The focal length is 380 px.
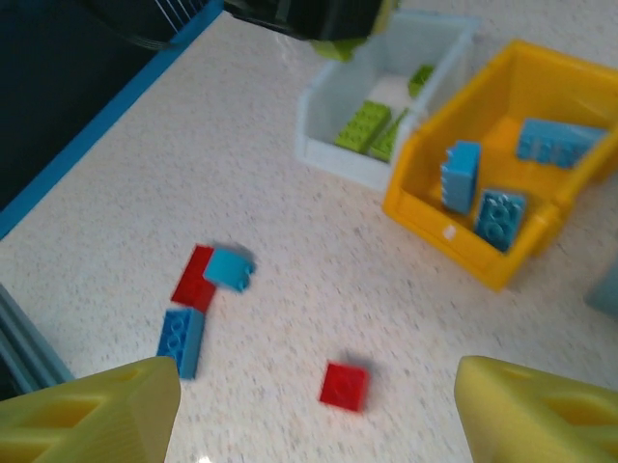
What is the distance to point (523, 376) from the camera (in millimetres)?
77

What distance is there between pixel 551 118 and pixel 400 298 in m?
0.214

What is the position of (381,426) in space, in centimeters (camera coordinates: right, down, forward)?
(5.4, 14.4, 28.2)

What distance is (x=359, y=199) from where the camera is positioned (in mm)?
386

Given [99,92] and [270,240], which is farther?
[99,92]

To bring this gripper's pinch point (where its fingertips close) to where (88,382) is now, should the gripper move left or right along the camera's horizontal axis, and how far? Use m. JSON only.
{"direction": "left", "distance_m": 0.046}

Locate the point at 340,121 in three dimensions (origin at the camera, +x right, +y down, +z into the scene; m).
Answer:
(0.034, -0.129, 0.426)

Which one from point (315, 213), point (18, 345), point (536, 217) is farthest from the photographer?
point (18, 345)

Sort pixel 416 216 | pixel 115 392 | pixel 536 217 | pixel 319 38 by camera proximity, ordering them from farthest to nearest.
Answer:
pixel 416 216
pixel 536 217
pixel 319 38
pixel 115 392

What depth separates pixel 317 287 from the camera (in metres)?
0.352

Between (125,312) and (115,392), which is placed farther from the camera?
(125,312)

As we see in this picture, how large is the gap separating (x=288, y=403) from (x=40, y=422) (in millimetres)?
266

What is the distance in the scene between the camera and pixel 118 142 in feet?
1.846

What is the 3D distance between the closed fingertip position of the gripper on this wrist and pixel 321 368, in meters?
0.236

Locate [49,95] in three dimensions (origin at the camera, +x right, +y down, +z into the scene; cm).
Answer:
(-40.3, -21.6, 57.8)

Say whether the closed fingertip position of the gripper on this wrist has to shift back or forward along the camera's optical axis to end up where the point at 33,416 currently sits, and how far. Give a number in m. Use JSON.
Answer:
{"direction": "back", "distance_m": 0.027}

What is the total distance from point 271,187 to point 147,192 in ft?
0.587

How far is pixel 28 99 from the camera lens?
0.560 metres

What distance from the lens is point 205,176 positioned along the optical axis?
471 millimetres

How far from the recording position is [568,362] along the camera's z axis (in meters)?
0.266

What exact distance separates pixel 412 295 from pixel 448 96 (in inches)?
7.49

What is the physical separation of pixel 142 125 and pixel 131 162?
0.234 ft

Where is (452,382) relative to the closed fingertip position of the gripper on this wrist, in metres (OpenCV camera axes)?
(0.105, 0.076, 0.189)

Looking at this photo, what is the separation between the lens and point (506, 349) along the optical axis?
0.281 metres

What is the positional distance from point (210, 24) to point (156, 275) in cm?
47.3

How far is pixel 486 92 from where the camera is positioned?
12.65 inches
